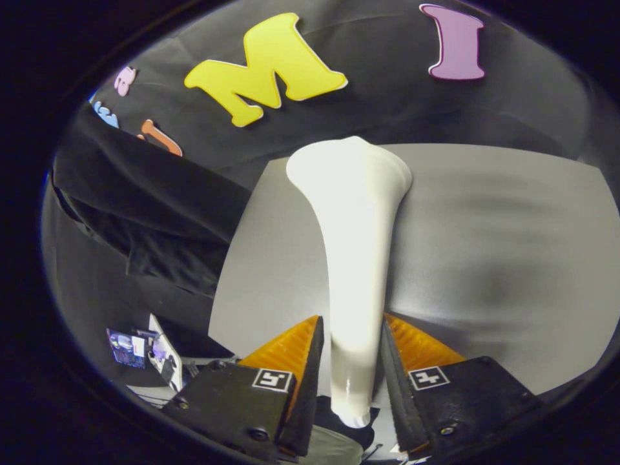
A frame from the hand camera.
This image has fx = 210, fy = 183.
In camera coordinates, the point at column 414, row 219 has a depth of 0.20 m.
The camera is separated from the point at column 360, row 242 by 0.16 m.
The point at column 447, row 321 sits 0.14 m from the camera.
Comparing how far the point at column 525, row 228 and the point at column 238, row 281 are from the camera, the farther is the point at column 238, row 281.
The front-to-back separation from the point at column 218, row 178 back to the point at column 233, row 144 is 0.36 m.
